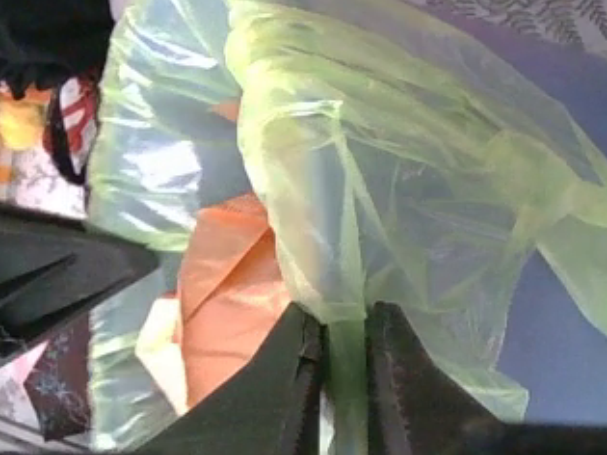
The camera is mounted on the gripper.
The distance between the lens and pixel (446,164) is 0.18 meters.
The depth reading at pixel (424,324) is 0.16 meters.
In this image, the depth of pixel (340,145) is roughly 0.16 meters.
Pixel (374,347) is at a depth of 0.12 meters.
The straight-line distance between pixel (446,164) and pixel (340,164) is 0.04 meters.
